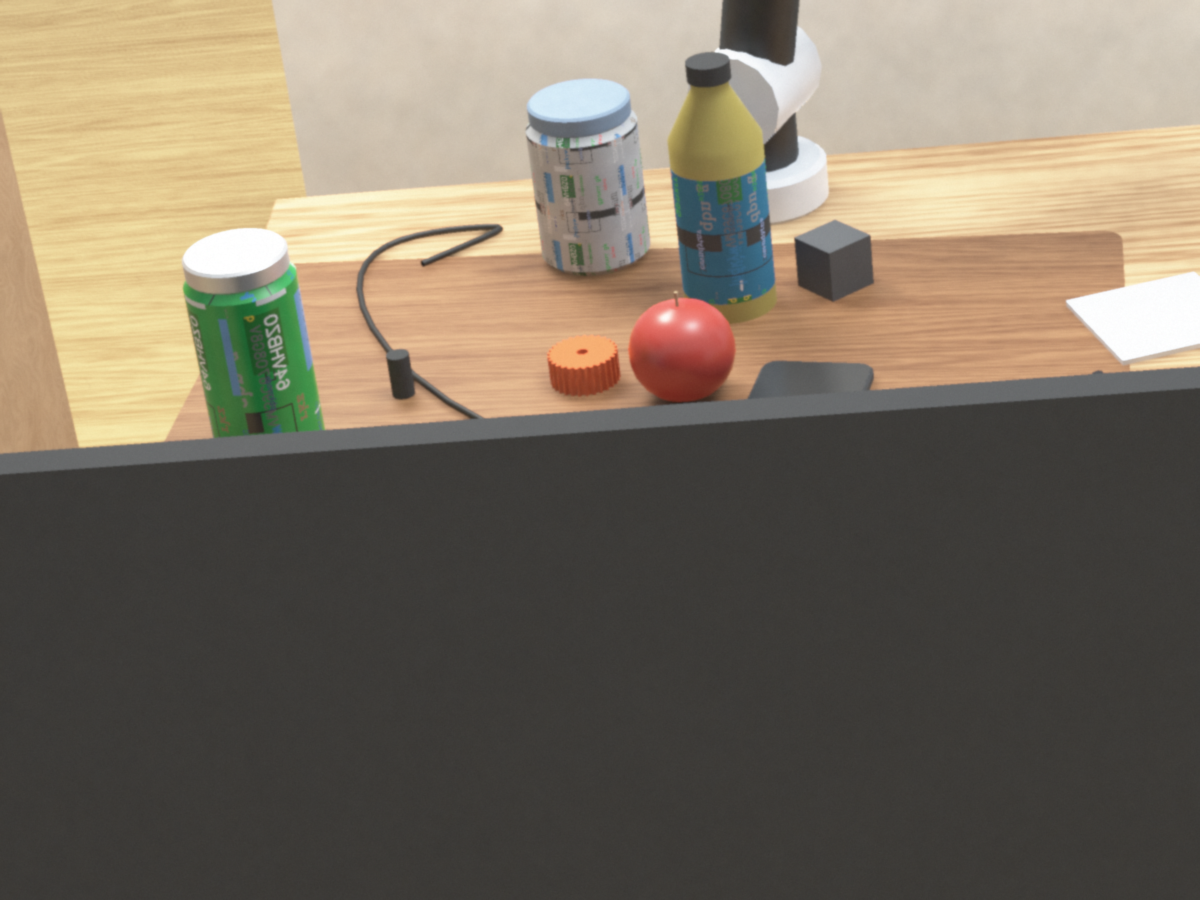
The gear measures 0.05 metres across.
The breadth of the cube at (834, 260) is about 0.05 metres.
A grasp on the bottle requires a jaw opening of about 0.06 metres.
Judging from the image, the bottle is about 0.19 metres long.
